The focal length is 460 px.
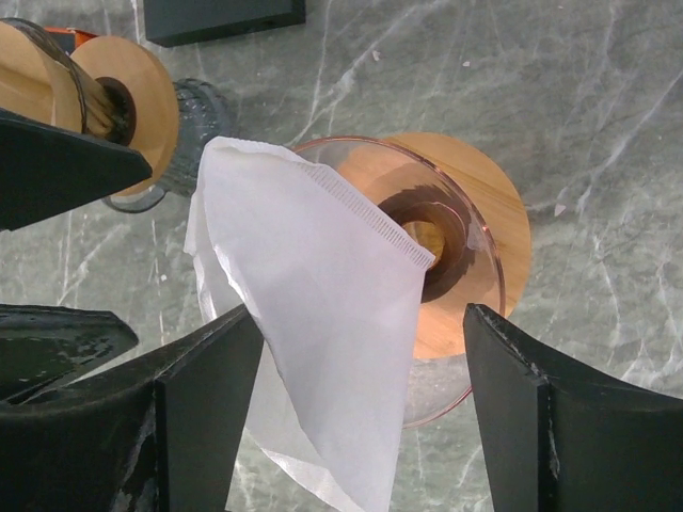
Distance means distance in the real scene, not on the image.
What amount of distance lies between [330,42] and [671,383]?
38.4 centimetres

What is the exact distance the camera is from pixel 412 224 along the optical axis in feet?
0.80

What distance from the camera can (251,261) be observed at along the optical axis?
14.6 centimetres

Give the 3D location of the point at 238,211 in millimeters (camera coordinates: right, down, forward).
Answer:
(-32, -14, 150)

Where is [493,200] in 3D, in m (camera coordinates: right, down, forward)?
(0.075, -0.028, 0.224)

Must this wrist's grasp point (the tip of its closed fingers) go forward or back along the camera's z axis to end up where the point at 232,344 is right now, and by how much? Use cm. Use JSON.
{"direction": "back", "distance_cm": 2.7}

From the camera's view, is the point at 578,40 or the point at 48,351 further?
the point at 578,40

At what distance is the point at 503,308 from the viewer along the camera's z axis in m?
0.23

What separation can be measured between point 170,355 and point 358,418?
0.248 feet

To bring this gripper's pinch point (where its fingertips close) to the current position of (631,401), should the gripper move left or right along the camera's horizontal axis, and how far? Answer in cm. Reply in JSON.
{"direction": "right", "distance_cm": 3.5}

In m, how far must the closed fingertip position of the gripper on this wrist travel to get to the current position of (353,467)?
0.05

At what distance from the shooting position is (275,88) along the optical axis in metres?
0.43

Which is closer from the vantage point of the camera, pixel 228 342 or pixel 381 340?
pixel 228 342

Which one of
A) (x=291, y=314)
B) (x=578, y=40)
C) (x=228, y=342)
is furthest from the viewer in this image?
(x=578, y=40)

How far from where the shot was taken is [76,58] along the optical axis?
37.7 cm

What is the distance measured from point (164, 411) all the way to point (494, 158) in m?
0.33

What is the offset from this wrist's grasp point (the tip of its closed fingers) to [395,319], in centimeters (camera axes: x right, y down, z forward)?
(1.2, 0.4, 1.4)

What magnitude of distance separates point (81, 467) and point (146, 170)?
0.552 ft

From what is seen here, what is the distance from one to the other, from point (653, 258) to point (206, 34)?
1.392ft

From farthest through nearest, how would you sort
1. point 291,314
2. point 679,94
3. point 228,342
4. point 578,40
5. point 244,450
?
point 244,450 > point 578,40 > point 679,94 > point 291,314 > point 228,342

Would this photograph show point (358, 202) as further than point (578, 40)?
No

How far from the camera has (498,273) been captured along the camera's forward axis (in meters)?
0.23

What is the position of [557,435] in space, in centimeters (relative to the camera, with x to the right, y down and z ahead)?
(3.4, 2.8, 6.9)

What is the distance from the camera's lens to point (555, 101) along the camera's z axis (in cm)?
33.0

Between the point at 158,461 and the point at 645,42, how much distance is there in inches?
14.74

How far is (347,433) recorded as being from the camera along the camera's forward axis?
0.15 m

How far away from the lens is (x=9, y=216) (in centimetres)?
20.8
